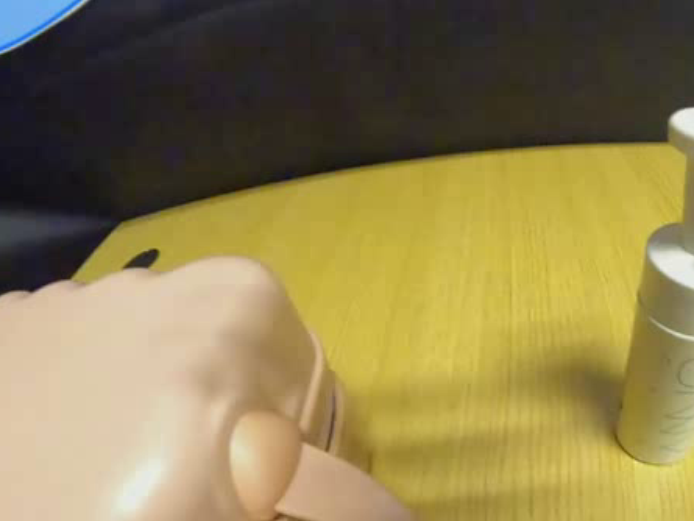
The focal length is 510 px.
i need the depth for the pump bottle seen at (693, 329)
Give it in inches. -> About 6 inches.
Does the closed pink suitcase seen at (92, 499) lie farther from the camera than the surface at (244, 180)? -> No.
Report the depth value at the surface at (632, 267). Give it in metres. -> About 0.32 metres.
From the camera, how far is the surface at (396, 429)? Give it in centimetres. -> About 27 centimetres.
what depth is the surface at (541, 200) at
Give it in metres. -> About 0.41 metres.
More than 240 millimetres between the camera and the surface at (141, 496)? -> No.
